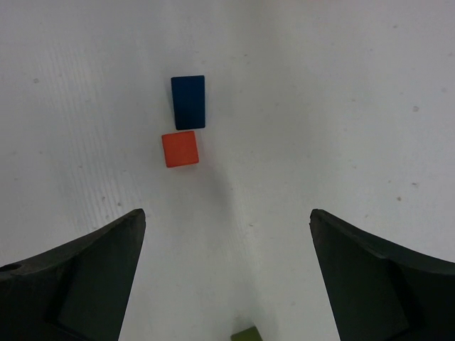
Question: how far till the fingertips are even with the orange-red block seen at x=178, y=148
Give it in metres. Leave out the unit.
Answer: 0.089

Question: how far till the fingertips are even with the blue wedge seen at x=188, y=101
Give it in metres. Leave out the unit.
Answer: 0.134

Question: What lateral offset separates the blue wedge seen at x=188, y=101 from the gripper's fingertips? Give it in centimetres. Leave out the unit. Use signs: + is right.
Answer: -4.0

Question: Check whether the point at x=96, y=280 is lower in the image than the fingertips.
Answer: yes

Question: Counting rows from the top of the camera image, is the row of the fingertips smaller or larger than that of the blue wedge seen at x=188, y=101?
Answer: larger

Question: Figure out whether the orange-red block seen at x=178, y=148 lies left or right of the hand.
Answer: left

